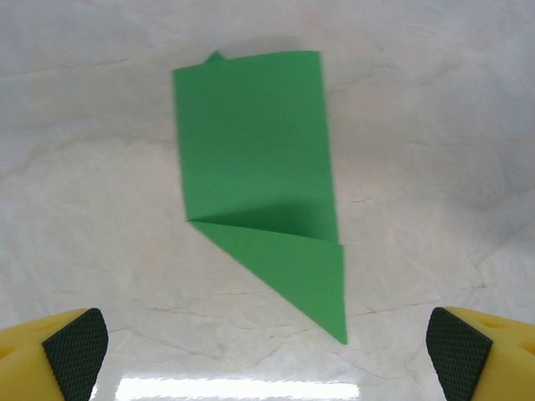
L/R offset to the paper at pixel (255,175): 0.5 centimeters left
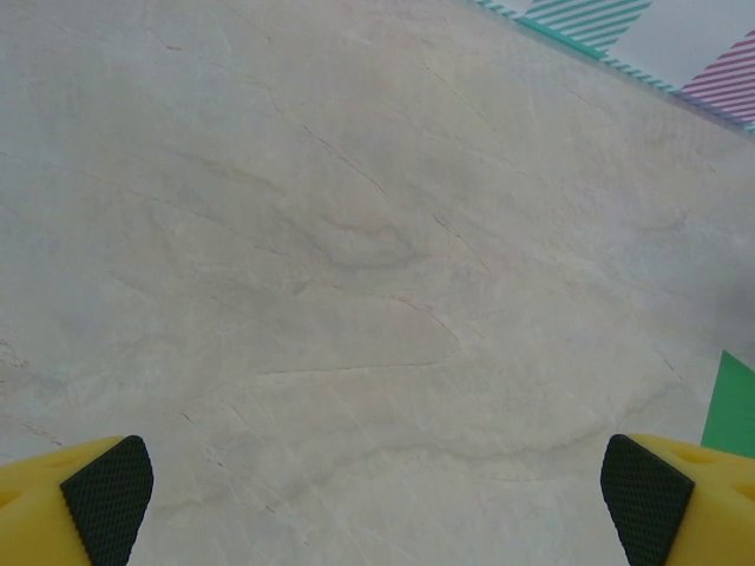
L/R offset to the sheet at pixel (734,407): 25.7 centimeters right
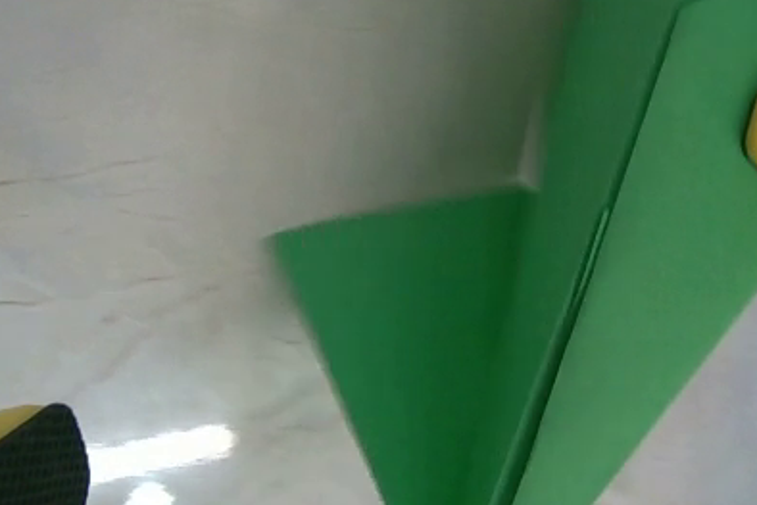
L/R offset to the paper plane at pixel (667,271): 4.4 centimeters right
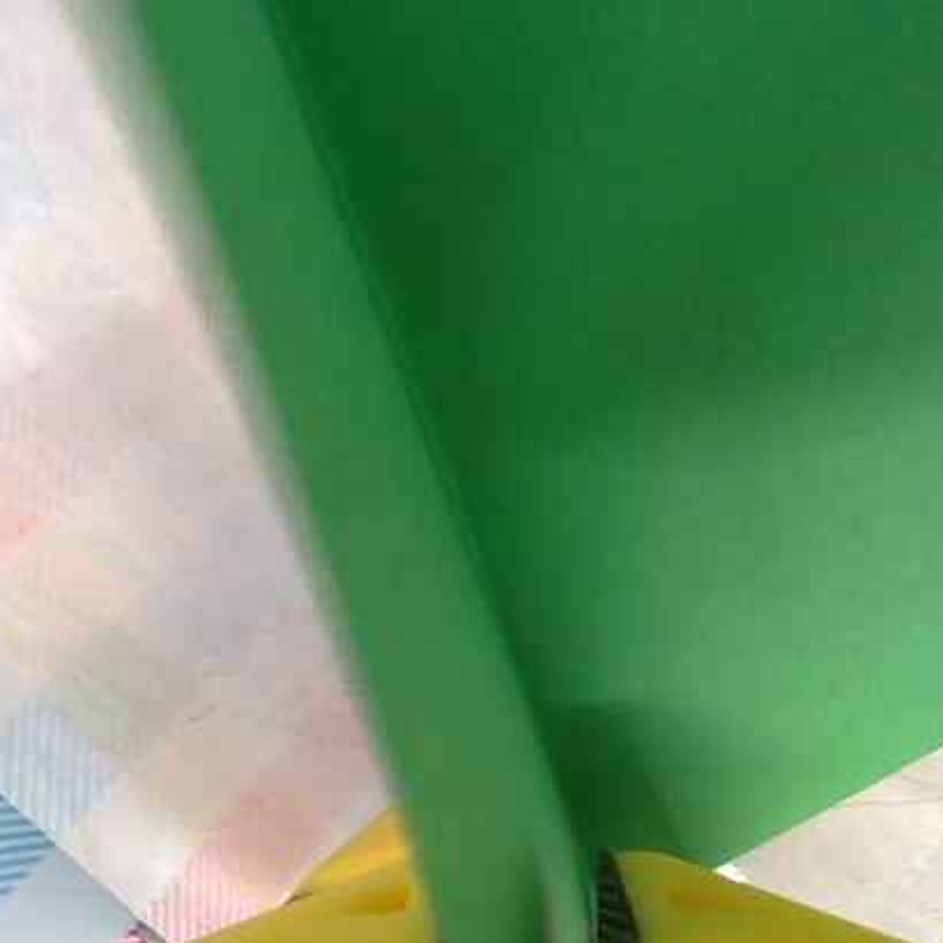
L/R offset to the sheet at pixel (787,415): 2.8 centimeters right
